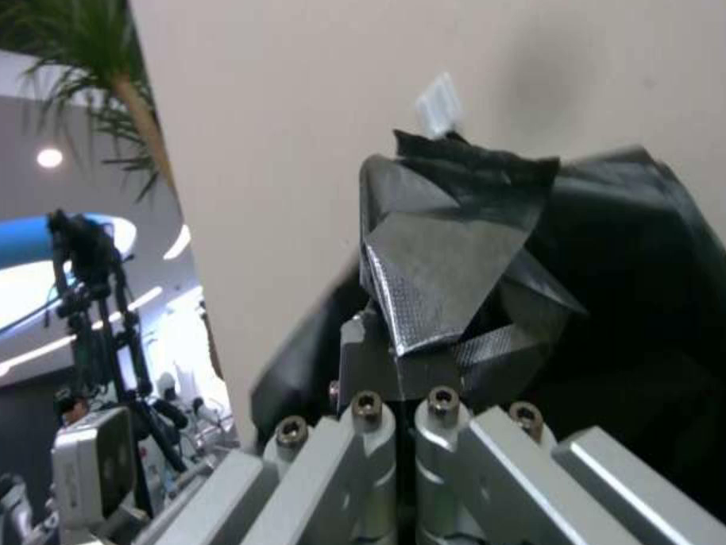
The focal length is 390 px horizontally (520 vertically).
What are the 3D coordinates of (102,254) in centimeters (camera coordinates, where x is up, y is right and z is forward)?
(3.9, -75.3, 110.4)

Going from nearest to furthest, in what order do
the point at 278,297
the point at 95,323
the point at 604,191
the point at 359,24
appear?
the point at 604,191 → the point at 359,24 → the point at 278,297 → the point at 95,323

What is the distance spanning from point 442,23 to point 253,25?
0.330 m

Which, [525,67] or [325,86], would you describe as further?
[325,86]

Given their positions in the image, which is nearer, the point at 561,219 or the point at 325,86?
the point at 561,219

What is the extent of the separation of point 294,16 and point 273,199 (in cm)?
20.4

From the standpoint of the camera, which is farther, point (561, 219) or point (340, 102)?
point (340, 102)

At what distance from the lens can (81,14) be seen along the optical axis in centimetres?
109.3

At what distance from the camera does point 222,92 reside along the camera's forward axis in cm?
67.5

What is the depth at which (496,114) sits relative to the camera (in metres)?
0.394

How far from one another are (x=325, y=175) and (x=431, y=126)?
0.173m

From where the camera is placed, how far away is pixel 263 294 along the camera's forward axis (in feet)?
2.169

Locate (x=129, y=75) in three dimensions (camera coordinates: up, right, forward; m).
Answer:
(0.456, -0.719, 1.175)

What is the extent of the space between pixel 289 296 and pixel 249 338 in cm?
13.6

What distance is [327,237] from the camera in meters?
0.554

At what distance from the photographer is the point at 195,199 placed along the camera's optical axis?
770 millimetres

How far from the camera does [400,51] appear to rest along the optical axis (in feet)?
1.484

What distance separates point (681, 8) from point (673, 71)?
0.035 m

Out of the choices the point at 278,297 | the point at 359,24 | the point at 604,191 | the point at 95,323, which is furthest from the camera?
the point at 95,323

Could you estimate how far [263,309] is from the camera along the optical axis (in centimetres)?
66.6

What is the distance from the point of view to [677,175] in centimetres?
31.6

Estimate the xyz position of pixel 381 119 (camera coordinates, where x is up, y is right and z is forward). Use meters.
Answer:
(0.142, 0.022, 0.477)

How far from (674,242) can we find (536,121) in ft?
0.472
